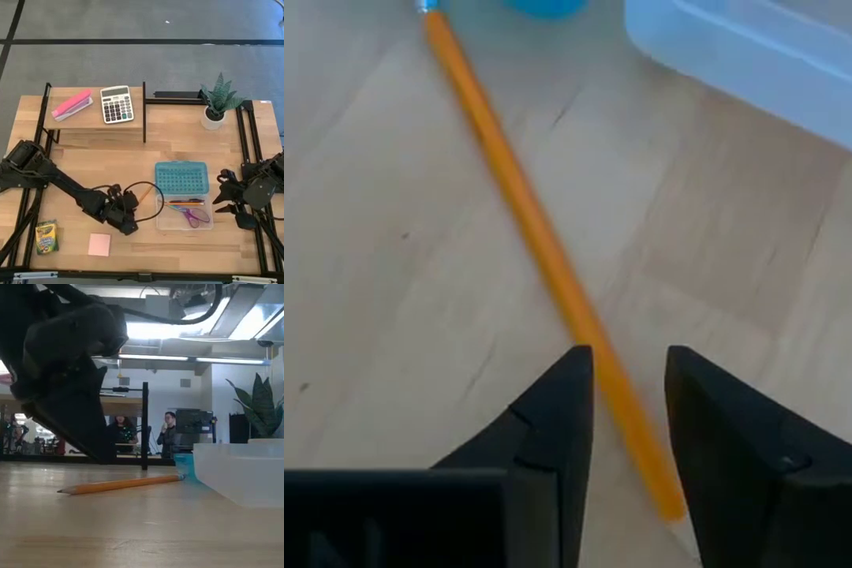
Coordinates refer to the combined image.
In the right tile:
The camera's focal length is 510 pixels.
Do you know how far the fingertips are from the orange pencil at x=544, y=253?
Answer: 1.8 inches away.
